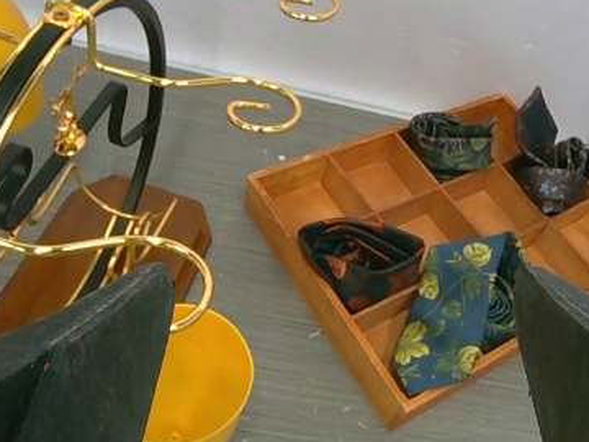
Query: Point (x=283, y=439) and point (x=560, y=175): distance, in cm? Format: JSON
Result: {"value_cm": 36.8}
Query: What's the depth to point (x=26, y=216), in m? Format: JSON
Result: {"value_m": 0.374}
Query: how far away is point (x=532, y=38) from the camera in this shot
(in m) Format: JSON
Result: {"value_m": 0.686}
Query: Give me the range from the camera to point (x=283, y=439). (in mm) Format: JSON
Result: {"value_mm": 512}
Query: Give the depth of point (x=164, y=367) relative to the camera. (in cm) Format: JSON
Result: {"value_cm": 42.1}
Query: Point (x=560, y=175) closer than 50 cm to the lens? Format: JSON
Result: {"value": false}
